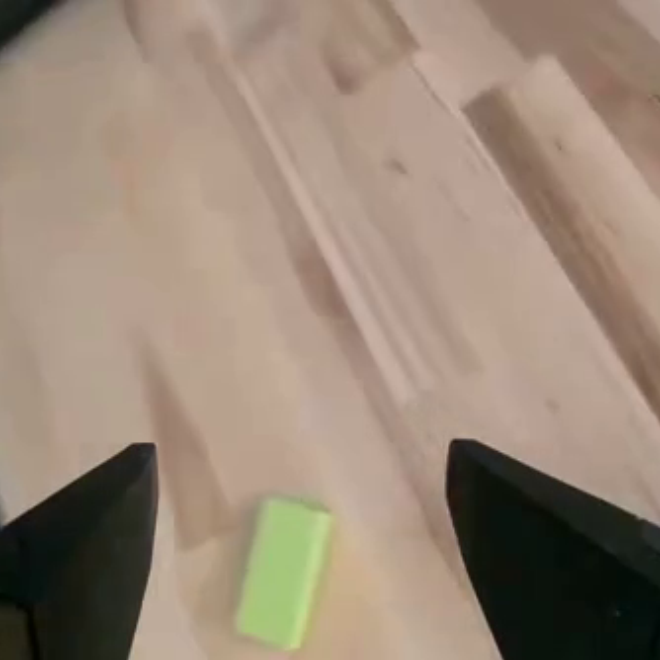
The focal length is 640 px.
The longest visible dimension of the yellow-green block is 6.2 centimeters.
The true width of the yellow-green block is 3.2 centimeters.
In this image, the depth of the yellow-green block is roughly 28.2 centimeters.
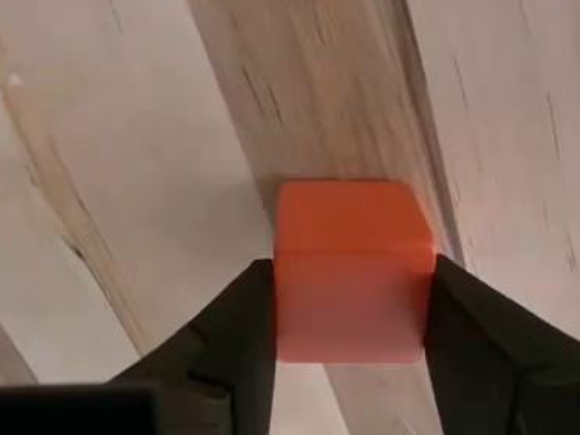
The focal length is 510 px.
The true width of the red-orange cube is 2.9 centimeters.
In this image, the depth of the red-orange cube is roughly 9.3 centimeters.
